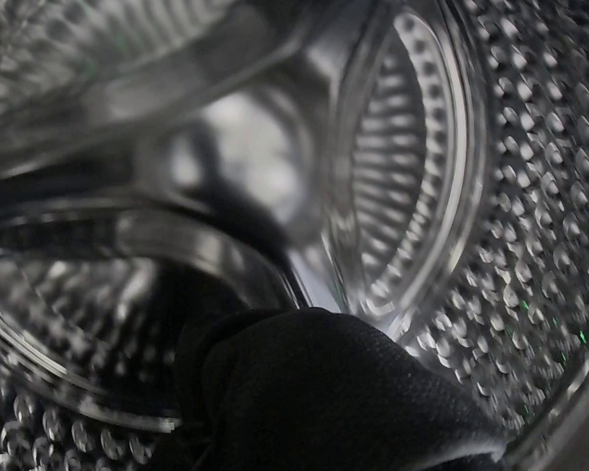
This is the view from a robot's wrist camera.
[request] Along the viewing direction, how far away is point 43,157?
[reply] 10 cm
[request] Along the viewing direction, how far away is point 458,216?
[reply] 26 cm
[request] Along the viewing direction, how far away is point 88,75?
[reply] 9 cm
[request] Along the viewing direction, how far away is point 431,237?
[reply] 27 cm
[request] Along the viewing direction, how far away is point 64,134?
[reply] 10 cm
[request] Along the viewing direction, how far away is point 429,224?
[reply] 26 cm
